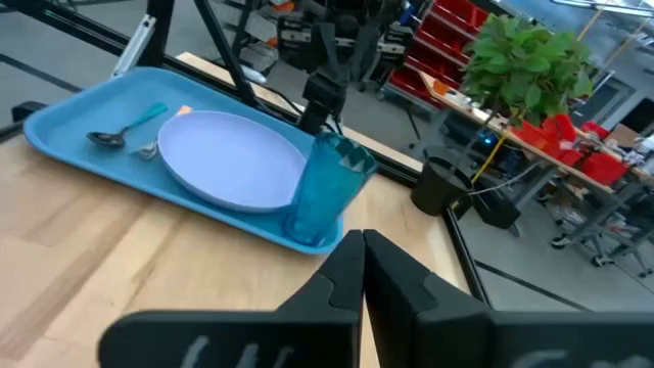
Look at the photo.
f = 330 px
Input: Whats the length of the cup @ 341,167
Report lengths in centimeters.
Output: 15.9 cm.
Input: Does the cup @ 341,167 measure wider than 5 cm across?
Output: Yep.
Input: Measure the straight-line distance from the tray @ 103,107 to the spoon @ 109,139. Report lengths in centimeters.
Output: 9.8 cm.
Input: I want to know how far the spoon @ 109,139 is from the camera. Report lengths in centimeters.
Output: 45.6 cm.
